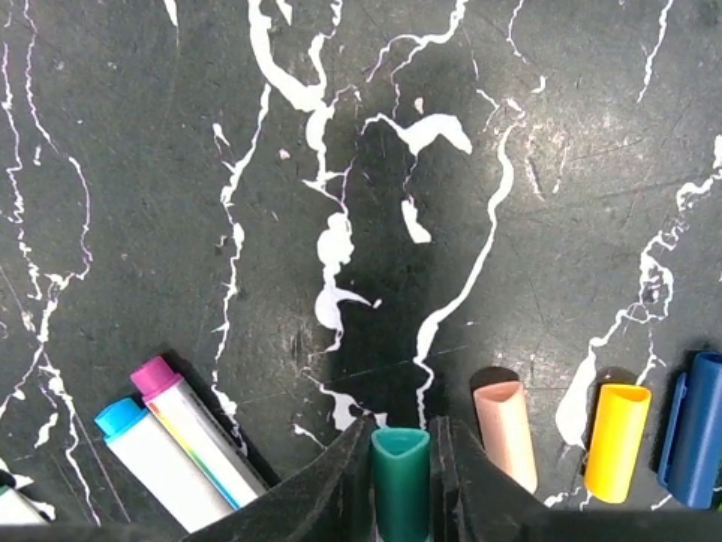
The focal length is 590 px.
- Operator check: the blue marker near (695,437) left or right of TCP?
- That's right.
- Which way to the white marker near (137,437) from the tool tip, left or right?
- It's left for the white marker near (137,437).
